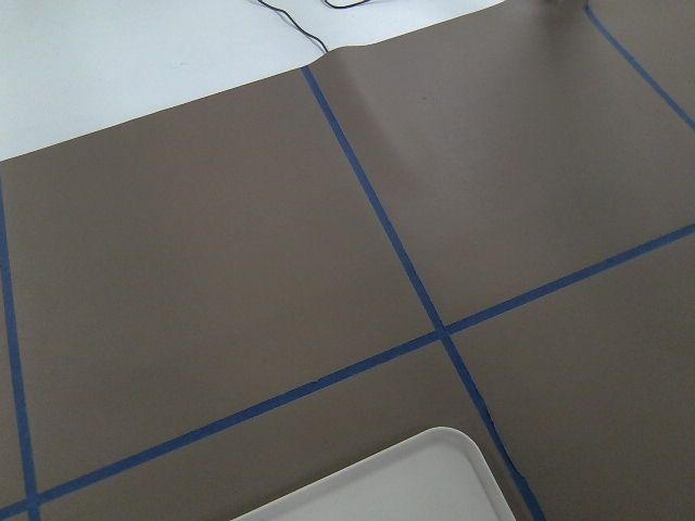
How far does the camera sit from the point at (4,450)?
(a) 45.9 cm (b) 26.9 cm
a
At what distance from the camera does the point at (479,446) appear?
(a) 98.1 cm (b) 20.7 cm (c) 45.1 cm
c
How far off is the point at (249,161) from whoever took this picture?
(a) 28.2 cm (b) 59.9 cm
b
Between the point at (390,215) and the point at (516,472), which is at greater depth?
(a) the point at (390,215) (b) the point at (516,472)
a
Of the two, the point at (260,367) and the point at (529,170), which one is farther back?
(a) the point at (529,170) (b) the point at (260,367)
a
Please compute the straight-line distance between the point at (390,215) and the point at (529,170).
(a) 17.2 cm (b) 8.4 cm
a
